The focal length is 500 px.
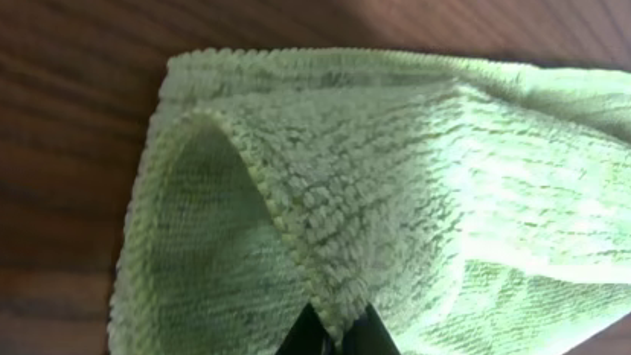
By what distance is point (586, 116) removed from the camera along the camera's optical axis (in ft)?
0.73

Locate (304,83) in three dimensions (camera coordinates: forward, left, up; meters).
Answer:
(0.128, 0.003, 0.025)

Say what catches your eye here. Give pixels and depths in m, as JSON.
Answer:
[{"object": "cloth", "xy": [453, 197], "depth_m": 0.135}]

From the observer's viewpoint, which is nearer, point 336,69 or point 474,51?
point 336,69

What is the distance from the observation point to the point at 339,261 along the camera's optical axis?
0.09 m

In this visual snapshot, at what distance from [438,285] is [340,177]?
48 millimetres

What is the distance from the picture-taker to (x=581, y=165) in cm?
17.4

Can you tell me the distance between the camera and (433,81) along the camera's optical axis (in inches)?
6.08

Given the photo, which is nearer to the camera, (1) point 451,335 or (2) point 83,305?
(2) point 83,305

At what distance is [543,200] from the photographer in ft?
0.54

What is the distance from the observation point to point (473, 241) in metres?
0.15

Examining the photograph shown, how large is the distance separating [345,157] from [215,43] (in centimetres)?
4.1

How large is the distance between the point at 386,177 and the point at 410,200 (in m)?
0.01

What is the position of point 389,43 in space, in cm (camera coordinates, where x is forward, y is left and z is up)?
(14.8, -2.3, 4.1)

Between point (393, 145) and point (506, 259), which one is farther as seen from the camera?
point (506, 259)

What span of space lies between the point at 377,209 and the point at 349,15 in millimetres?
60

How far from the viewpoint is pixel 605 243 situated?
19.1 cm

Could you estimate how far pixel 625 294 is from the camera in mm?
233
